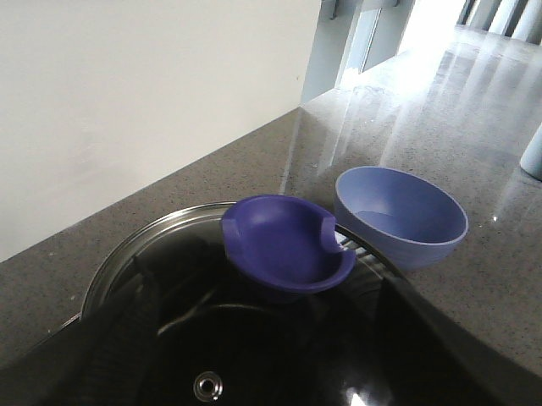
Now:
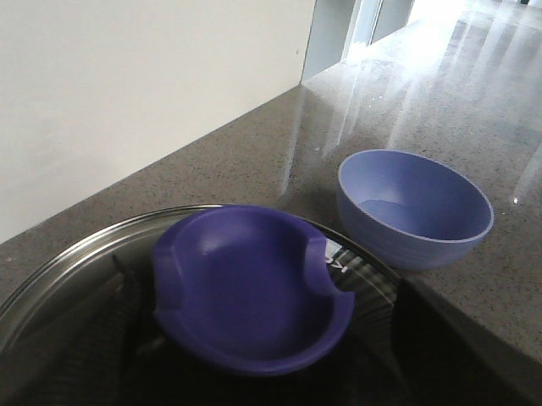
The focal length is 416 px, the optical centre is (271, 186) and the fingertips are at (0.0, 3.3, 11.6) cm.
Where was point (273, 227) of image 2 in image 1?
[298, 210]
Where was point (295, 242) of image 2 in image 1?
[314, 219]
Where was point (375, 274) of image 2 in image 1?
[368, 255]
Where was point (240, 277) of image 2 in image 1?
[275, 239]
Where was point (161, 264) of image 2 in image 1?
[227, 229]
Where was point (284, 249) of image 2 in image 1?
[304, 223]
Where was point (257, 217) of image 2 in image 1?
[287, 203]
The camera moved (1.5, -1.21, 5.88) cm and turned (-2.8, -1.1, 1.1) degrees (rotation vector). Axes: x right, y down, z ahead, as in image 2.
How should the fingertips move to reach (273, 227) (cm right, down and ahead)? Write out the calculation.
Match in image 1: (298, 210)
Lens distortion: small
With the camera's turn undone = (298, 210) rotated by (2.8, 1.1, -1.1) degrees = (306, 189)
Parallax in y = 189 - 227 = -38 px
Pixels from centre = 189 - 186 = 3 px
Depth = (focal length * move down - pixels from centre * move ahead) / parallax = (416 * (-1.21) - 3 * 5.88) / (-38) = (-503.36 - 17.64) / (-38) = -521 / (-38) = 13.7 cm
Right of the camera = (x - centre x) * depth / focal length = (273 - 271) * 13.7 / 416 = 0.1 cm
Down from the camera = (y - centre y) * depth / focal length = (227 - 186) * 13.7 / 416 = 1.4 cm
Offset = (right, down, depth) - fingertips = (0.1, 1.4, 13.7) - (0.0, 3.3, 11.6) = (0.1, -1.9, 2.1) cm
Between the fingers? no
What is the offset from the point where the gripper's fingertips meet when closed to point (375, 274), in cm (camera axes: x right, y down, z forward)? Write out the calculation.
Match in image 1: (368, 255)
Lens distortion: small
With the camera's turn undone = (368, 255) rotated by (2.8, 1.1, -1.1) degrees = (377, 233)
Parallax in y = 233 - 274 = -41 px
Pixels from centre = 233 - 186 = 47 px
Depth = (focal length * move down - pixels from centre * move ahead) / parallax = (416 * (-1.21) - 47 * 5.88) / (-41) = (-503.36 - 276.36) / (-41) = -779.72 / (-41) = 19.0 cm
Right of the camera = (x - centre x) * depth / focal length = (375 - 271) * 19.0 / 416 = 4.8 cm
Down from the camera = (y - centre y) * depth / focal length = (274 - 186) * 19.0 / 416 = 4.0 cm
Offset = (right, down, depth) - fingertips = (4.8, 4.0, 19.0) - (0.0, 3.3, 11.6) = (4.8, 0.7, 7.4) cm
Between the fingers? no
